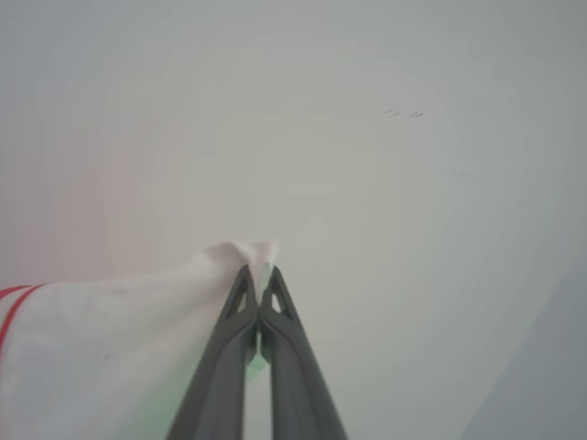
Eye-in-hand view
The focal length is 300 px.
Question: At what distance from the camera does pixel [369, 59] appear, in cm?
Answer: ~31.6 cm

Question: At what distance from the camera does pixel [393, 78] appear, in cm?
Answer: ~32.0 cm

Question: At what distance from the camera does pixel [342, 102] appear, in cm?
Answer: ~30.0 cm

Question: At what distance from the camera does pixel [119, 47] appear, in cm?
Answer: ~24.9 cm

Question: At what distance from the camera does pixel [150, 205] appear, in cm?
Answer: ~24.4 cm

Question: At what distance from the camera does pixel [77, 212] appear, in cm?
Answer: ~22.6 cm

